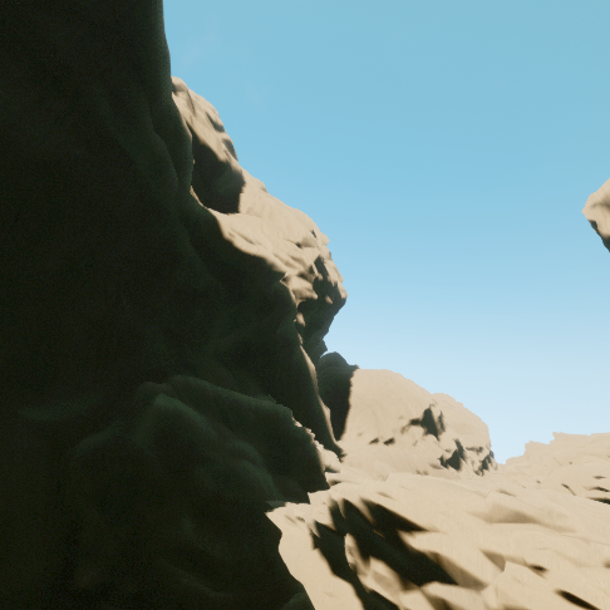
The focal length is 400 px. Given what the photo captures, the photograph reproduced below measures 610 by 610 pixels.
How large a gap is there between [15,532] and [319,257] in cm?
4586

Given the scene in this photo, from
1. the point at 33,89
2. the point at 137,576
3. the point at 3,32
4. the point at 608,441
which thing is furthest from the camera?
the point at 608,441

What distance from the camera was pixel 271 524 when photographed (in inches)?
654

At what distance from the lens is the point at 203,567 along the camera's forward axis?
13.3m

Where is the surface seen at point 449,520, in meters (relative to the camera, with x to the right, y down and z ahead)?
(2.53, 3.74, 7.50)

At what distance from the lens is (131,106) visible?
17.0m

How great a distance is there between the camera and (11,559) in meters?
12.3

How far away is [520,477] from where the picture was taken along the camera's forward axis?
73.7 feet

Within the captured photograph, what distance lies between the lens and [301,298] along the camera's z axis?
45.2m

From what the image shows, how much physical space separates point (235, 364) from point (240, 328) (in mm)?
2935

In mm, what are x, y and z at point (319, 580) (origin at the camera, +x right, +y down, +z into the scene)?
(318, 6634, 10416)

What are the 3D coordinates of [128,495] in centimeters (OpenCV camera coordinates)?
(-648, 686, 1515)

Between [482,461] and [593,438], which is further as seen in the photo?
[482,461]

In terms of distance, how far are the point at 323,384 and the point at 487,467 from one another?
32.0 metres

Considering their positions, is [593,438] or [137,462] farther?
[593,438]

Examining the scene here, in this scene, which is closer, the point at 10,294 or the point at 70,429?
the point at 10,294

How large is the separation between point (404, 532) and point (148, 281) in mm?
17915

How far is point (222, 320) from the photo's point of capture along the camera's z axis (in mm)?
28846

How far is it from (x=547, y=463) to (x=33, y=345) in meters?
25.0

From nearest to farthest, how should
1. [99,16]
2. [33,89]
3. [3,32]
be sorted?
[3,32], [33,89], [99,16]

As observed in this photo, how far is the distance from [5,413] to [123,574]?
7.01 m

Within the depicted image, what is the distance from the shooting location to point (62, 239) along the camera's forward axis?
1632cm

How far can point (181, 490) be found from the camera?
1478cm
